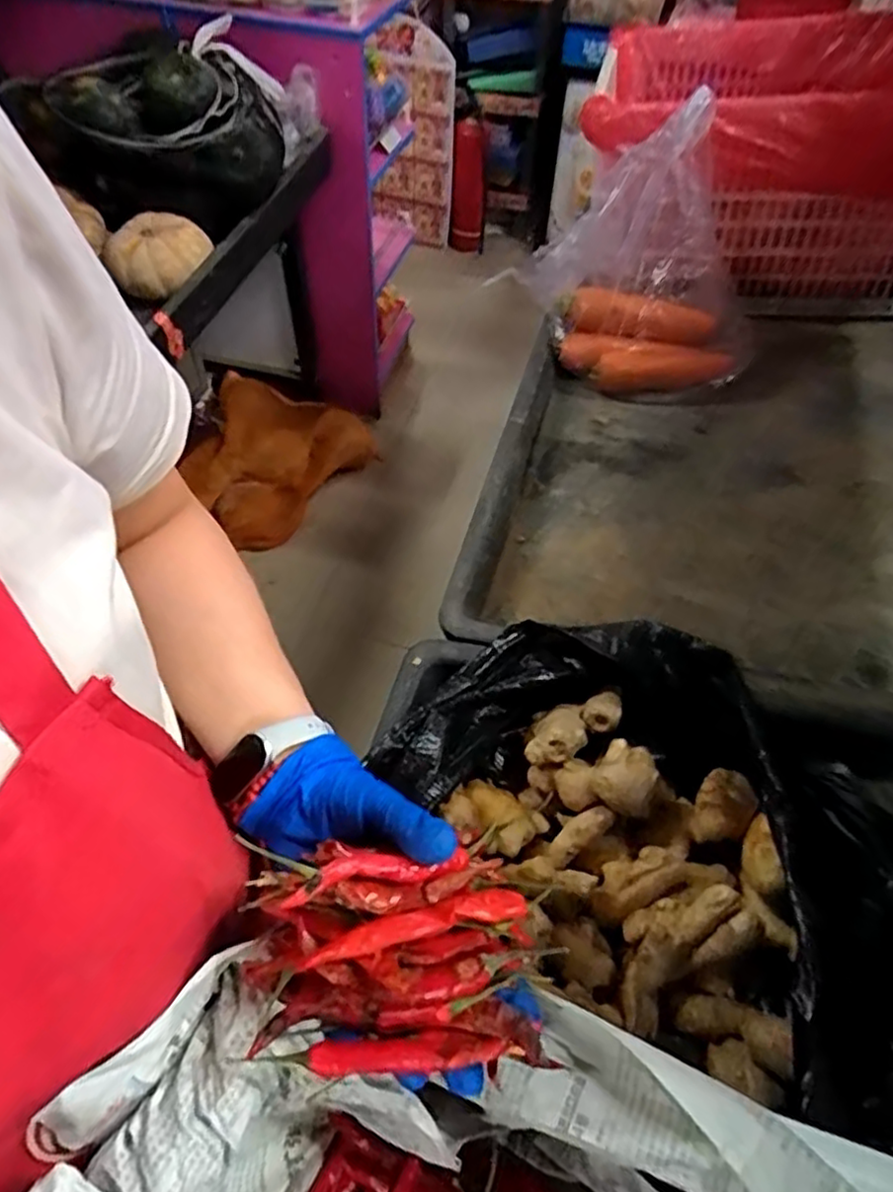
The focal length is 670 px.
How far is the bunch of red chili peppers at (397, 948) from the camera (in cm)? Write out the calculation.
Endpoints: (249, 967), (530, 967)
Actual size ≈ 11.5 cm
Apparent size = 530 − 249 = 281 px
Distance = focal length × actual size / apparent size = 670 × 11.5 / 281 = 27.4 cm
